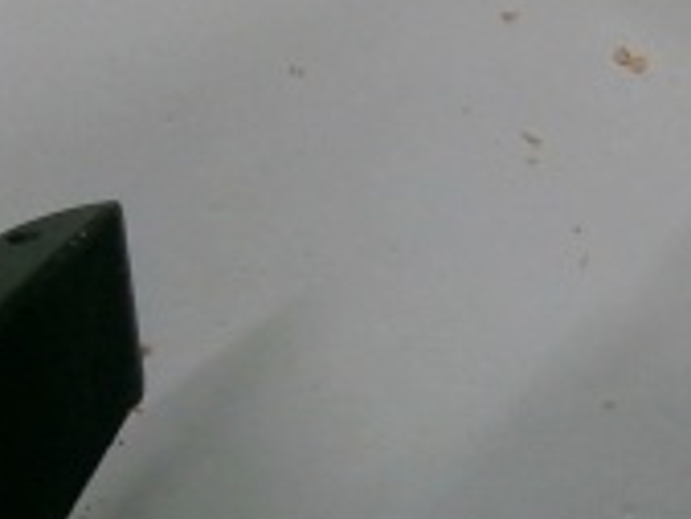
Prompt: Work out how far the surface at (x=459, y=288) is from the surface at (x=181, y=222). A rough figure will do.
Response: 4 centimetres

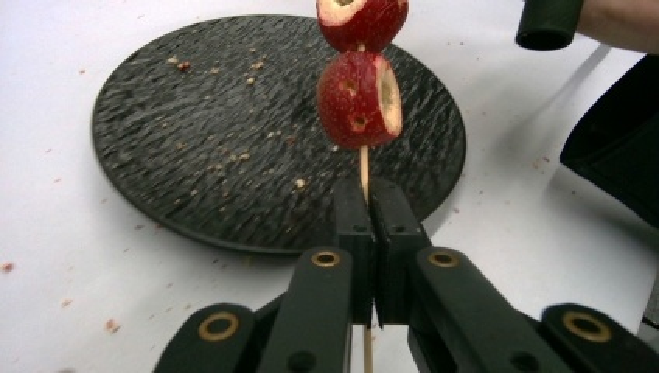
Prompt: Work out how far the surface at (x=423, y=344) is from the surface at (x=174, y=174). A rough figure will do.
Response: 14 centimetres

